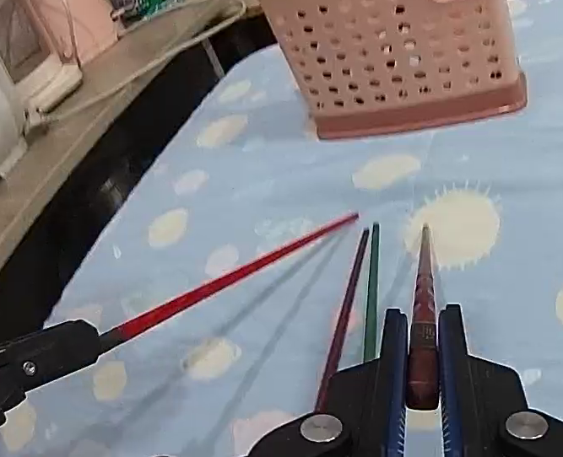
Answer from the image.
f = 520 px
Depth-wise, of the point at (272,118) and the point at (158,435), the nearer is the point at (158,435).
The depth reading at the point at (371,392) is 89 mm.
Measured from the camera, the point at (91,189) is 736 mm away.
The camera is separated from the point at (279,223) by 397 mm.
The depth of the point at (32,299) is 797 mm.
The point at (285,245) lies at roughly 372 mm from the camera.
